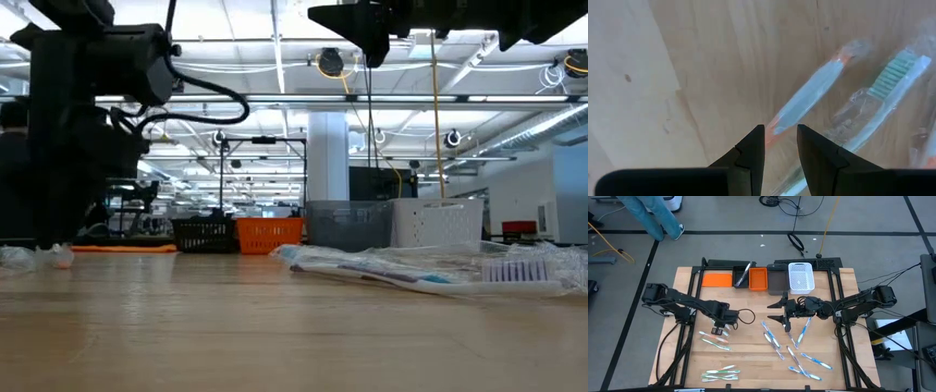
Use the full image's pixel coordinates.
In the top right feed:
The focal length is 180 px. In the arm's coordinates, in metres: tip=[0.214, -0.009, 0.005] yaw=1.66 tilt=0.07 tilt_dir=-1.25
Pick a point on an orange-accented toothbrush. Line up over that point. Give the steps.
Orange-accented toothbrush: at (809, 98)
Going straight down, the gripper lands at: (779, 118)
Offset right in the picture: about 0.019 m
Offset up in the picture: about 0.015 m
Picture right, in the arm's axes = (cos(yaw), sin(yaw)) = (cos(1.66), sin(1.66)) = (-0.089, 0.996)
Picture up, in the arm's axes = (-sin(yaw), cos(yaw)) = (-0.996, -0.089)
Move = offset right * picture right + offset up * picture up = 0.019 * (-0.089, 0.996) + 0.015 * (-0.996, -0.089) = (-0.017, 0.018) m
Goal = tip + move = (0.214, -0.009) + (-0.017, 0.018) = (0.197, 0.009) m
Distance to move = sqrt((-0.017)^2 + 0.018^2) = 0.025 m
Lined up to begin with (within 0.02 m)? 0.025 >= 0.02, so no
